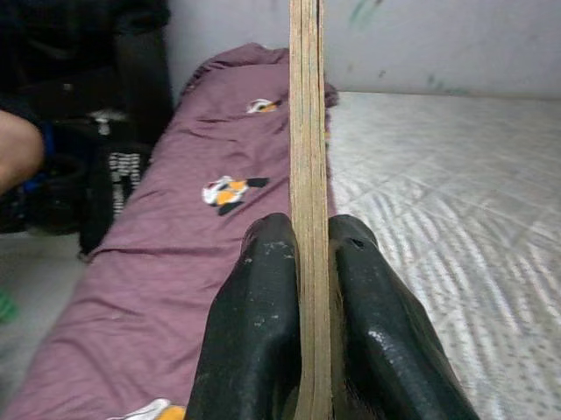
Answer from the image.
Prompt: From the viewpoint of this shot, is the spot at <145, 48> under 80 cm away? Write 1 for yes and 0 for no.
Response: 0

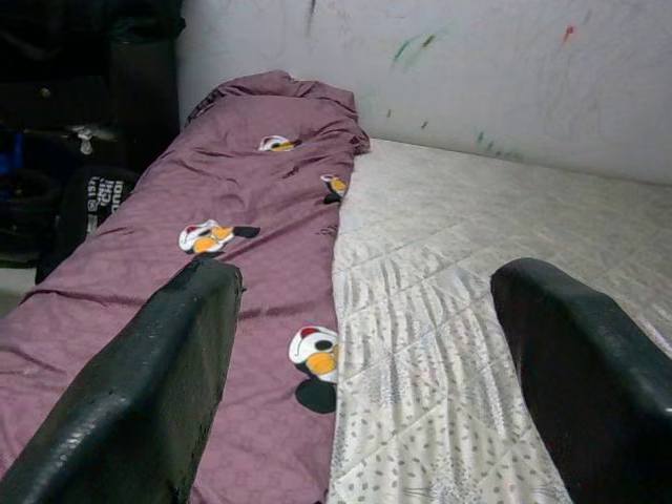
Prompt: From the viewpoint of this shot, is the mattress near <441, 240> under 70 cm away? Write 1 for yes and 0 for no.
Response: 0

